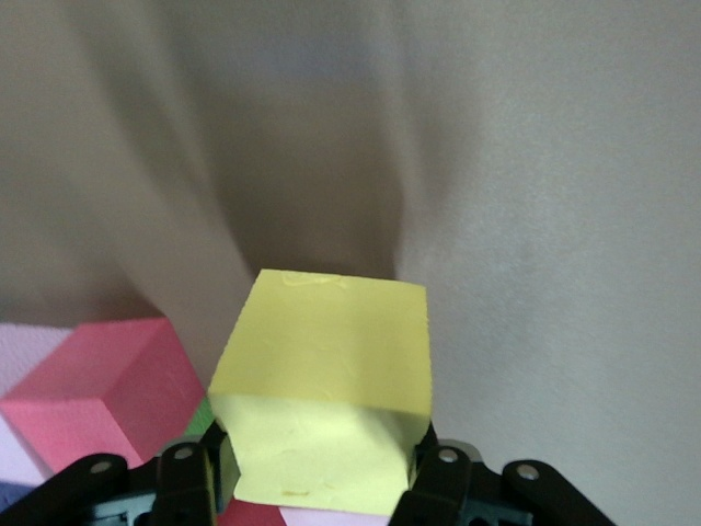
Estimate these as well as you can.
**whether the yellow block at (323, 384) is farther from the viewer than the red block at (110, 388)
Write 1 for yes and 0 for no.**
0

**I'm checking: the spot at (231, 179) further than 0.079 meters from the camera? Write 1 for yes and 0 for no.**
1

**So how far away from us is the spot at (75, 340) in this picture? Measure in meters.**
It's about 0.234 meters away.

**Estimate how far from the lens the spot at (185, 124) is. Measure in meters.**
It's about 0.176 meters away.

**does the spot at (444, 293) sit further than 0.097 meters away from the lens
Write 1 for yes and 0 for no.**
1

